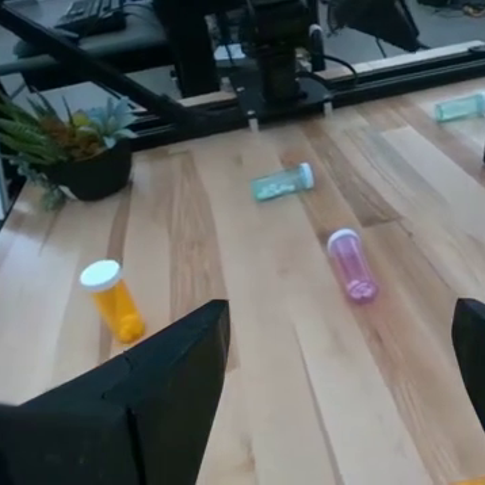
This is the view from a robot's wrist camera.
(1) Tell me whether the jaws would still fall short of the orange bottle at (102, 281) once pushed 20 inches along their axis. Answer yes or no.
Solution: No.
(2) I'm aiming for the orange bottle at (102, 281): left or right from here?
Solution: Left.
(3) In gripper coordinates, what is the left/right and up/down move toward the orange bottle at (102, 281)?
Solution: 5.6 inches left, 2.7 inches down.
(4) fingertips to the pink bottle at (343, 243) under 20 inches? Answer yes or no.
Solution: Yes.
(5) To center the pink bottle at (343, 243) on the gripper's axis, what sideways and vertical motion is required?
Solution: 0.9 inches right, 2.8 inches down.
